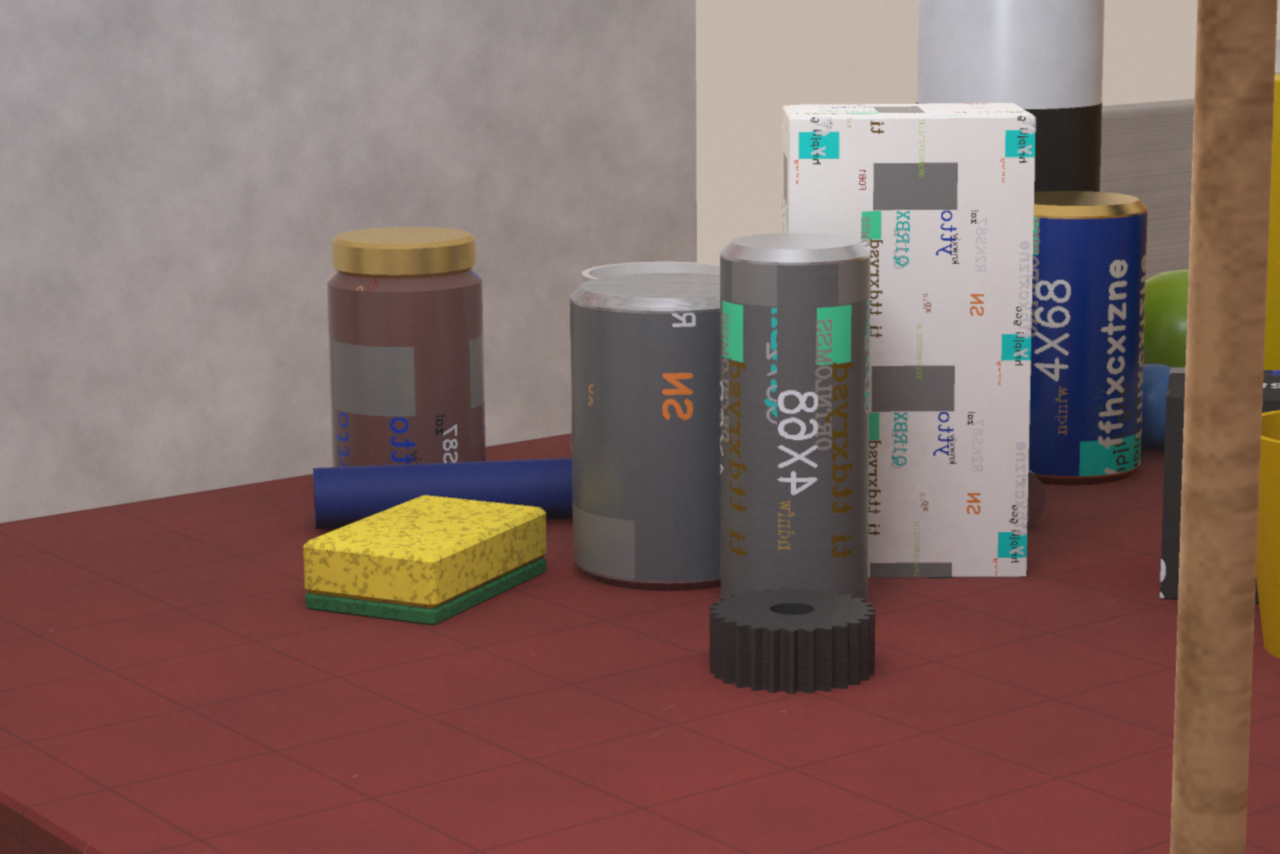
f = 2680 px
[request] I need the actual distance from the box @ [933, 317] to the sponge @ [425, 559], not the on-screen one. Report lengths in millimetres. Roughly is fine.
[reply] 209
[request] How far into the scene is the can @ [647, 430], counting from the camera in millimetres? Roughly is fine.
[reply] 984
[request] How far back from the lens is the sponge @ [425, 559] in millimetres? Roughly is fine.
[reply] 950
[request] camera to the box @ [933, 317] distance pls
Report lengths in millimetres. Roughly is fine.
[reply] 994
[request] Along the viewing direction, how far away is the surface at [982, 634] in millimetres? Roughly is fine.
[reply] 937
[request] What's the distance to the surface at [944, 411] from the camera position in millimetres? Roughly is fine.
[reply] 1000
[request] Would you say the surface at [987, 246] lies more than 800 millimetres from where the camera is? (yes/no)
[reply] Yes
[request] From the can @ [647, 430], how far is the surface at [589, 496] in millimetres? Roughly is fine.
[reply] 38
